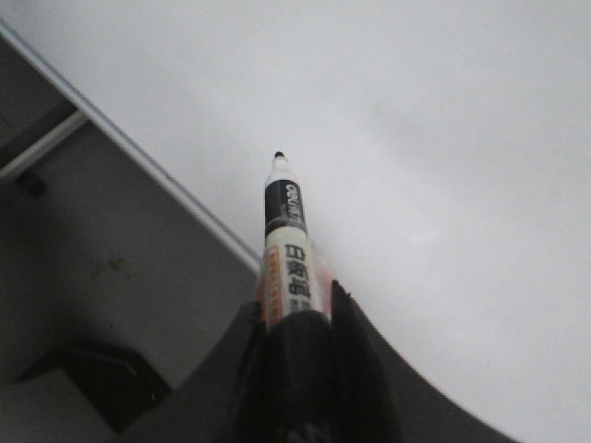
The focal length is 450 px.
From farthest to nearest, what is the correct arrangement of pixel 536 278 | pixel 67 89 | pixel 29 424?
pixel 29 424 → pixel 67 89 → pixel 536 278

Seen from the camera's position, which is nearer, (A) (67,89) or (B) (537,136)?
(B) (537,136)

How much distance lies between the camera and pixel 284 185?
0.138 metres

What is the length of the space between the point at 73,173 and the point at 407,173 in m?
1.129

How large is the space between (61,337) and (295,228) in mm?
1109

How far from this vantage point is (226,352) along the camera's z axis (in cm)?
8.7

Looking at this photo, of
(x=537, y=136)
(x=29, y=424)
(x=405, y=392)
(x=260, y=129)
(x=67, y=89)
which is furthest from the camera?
(x=29, y=424)

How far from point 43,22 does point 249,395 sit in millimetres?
502

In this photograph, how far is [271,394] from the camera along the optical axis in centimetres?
7.7

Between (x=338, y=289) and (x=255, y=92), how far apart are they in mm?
256

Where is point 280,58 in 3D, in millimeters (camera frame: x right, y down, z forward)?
(-9, -108, 323)

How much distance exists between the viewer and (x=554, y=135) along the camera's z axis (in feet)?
0.833

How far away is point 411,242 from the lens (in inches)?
12.56

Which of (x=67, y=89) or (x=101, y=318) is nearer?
(x=67, y=89)

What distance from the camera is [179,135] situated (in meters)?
0.412

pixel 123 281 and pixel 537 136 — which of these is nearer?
pixel 537 136

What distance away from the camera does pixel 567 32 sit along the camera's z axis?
0.788 ft

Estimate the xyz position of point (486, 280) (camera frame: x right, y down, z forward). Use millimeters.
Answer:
(126, 45, 299)

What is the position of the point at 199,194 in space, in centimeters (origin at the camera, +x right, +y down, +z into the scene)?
(-8.9, -1.6, 43.0)

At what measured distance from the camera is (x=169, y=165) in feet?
1.440

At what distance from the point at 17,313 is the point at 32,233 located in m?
0.198

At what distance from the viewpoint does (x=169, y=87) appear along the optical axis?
1.299ft
